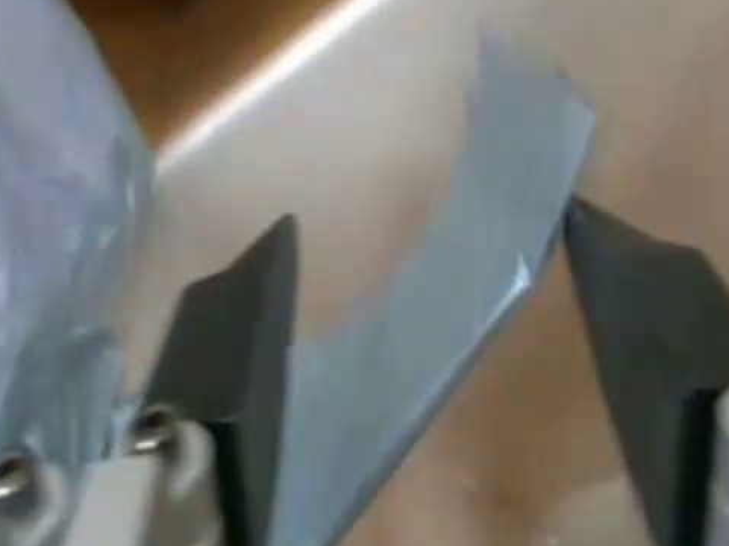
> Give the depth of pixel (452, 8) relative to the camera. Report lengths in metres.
Depth: 0.186 m.
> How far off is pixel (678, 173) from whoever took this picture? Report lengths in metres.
Approximately 0.225 m.
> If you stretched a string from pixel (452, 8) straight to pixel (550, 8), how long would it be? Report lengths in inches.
Roughly 1.0 in.
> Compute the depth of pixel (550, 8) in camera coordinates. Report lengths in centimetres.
The camera is 18.7 cm from pixel (550, 8).
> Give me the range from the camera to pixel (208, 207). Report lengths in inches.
Around 8.8 in.
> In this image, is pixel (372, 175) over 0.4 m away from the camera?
Nope
